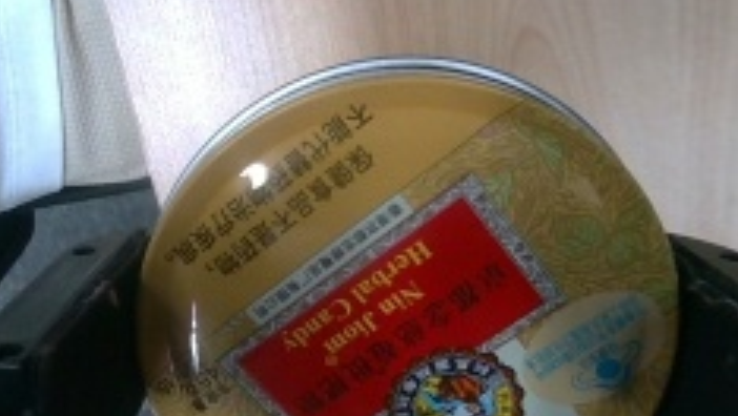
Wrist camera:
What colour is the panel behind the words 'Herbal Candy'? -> The panel behind those words is red.
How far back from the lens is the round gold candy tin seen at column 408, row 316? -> 8.2 cm
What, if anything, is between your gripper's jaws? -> A round tin of Nin Jiom Herbal Candy is between my gripper's jaws.
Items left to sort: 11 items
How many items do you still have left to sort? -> I have 11 items left to sort.
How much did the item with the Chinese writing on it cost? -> I can't tell its price from the photo.
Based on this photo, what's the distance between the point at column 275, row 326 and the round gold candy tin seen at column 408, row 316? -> 1.6 cm
